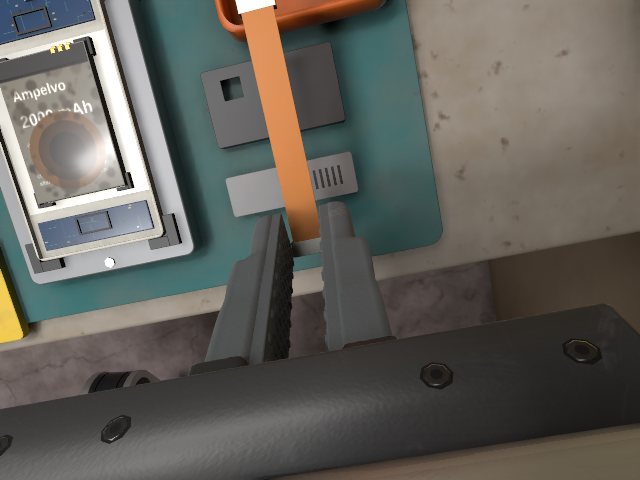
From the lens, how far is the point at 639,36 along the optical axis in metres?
0.18

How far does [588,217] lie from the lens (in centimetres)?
19.4

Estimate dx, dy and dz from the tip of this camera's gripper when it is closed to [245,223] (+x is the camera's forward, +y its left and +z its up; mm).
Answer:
(47, 33, 5)

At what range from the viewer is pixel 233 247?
20.2 cm

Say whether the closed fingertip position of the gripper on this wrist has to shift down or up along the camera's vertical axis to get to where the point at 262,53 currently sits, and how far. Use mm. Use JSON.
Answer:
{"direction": "up", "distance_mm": 65}

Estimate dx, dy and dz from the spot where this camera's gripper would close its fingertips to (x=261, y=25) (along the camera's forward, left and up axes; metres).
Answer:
(-0.011, 0.016, 0.074)

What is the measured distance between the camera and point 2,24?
6.86 inches

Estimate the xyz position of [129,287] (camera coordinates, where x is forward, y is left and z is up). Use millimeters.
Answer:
(209, 102, -25)

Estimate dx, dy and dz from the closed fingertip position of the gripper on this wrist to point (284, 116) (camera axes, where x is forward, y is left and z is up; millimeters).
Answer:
(-6, 8, 43)

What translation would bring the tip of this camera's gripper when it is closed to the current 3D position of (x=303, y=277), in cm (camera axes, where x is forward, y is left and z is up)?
(5.4, 0.3, -2.4)

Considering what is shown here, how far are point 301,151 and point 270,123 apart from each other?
0.02 meters

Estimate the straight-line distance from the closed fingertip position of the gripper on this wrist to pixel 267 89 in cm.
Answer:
5.5

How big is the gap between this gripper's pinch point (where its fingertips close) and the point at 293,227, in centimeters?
0.5

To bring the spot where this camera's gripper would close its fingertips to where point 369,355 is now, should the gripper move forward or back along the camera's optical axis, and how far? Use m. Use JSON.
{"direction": "back", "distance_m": 0.089}

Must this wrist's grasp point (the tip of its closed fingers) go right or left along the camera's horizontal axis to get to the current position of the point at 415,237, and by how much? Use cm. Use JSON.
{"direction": "right", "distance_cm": 5.4}

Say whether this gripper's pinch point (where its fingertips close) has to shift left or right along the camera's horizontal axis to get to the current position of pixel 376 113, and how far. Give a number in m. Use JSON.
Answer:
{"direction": "right", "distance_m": 0.033}

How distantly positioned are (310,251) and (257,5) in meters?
0.09

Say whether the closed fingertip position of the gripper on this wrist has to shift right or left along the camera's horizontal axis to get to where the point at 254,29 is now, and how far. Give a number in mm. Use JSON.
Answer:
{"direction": "left", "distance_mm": 18}

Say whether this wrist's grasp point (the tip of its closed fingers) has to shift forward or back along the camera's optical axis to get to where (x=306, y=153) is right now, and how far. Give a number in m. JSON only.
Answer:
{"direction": "forward", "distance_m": 0.039}
